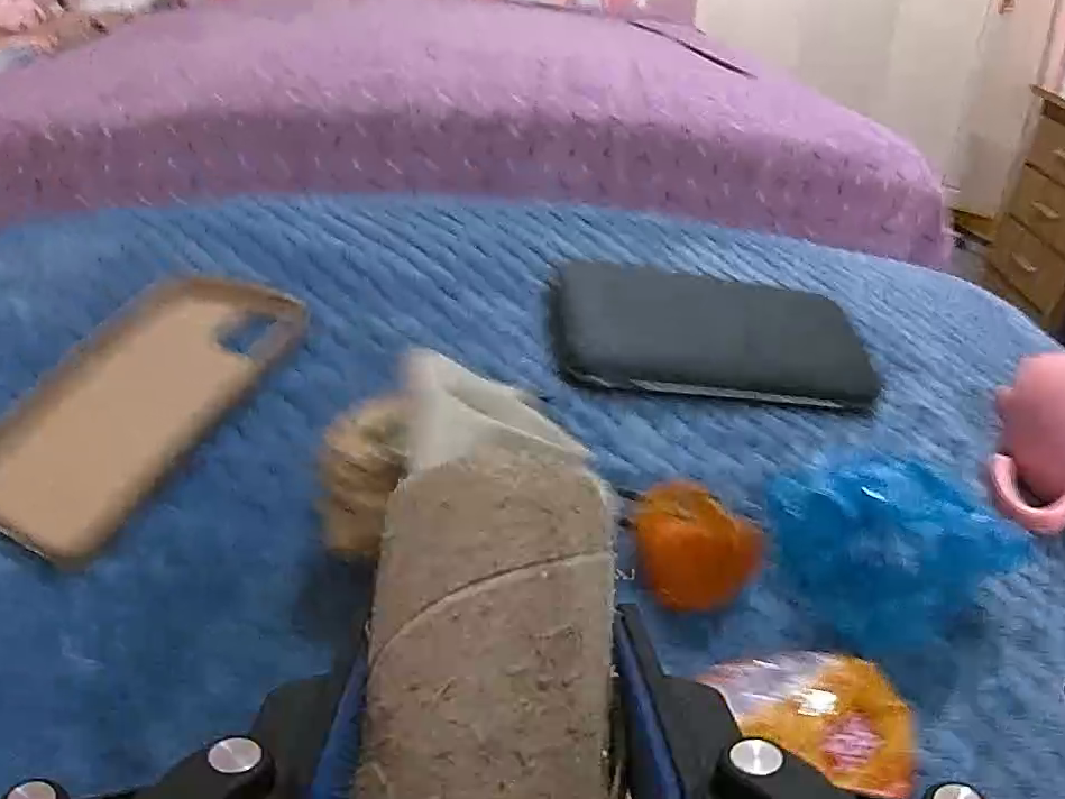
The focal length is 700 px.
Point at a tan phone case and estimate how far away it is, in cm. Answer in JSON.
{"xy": [134, 406], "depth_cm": 23.1}
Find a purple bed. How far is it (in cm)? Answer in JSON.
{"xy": [358, 102], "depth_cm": 78.7}
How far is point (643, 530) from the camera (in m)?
0.196
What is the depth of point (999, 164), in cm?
208.0
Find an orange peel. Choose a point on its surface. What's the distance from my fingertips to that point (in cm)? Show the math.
Where the fingertips would meet: at (490, 638), depth ≈ 13.1 cm
Orange peel: at (696, 547), depth ≈ 18.7 cm
Ahead = object depth - fingertip depth = 18.7 - 13.1 = 5.6 cm
Right of the fingertips ≈ 5.7 cm
Down from the fingertips ≈ -1.0 cm
Total distance = √(ahead² + right² + down²) = √(5.6² + 5.7² + (-1.0)²) = 8.1 cm
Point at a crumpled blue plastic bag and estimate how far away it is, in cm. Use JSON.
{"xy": [884, 540], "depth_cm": 17.2}
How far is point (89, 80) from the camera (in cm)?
86.6
